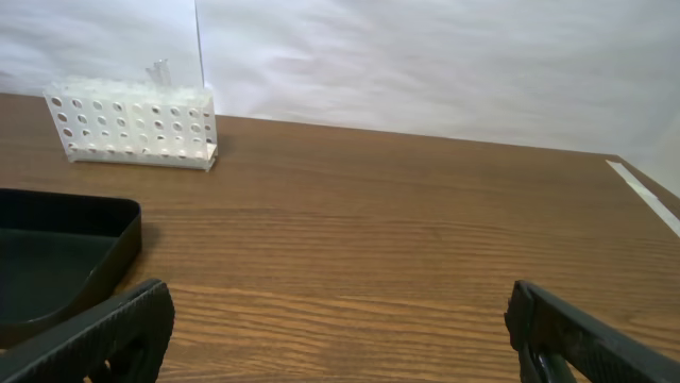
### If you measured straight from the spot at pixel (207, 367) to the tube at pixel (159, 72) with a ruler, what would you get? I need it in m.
I get 0.344 m.

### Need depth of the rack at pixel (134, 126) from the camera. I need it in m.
Looks like 0.428 m.

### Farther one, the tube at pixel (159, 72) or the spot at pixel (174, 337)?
It's the tube at pixel (159, 72).

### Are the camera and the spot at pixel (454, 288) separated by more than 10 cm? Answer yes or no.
yes

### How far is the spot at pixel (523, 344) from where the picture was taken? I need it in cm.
Depth: 9.0 cm.

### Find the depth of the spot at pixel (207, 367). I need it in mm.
It's 246 mm away.

